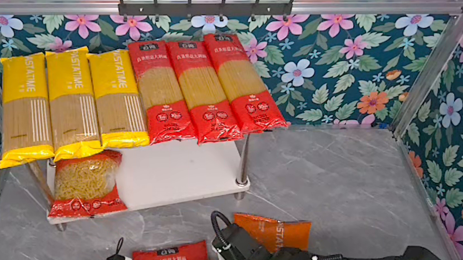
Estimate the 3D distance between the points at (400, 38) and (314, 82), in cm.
23.2
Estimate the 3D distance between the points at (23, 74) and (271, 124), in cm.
49.7
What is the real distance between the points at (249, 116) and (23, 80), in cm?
44.8
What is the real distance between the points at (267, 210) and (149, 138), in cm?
47.6
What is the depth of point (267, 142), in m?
1.194
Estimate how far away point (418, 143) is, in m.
1.185
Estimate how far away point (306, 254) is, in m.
0.647
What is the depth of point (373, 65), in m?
1.103
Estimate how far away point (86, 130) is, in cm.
71.1
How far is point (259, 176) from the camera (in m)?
1.117
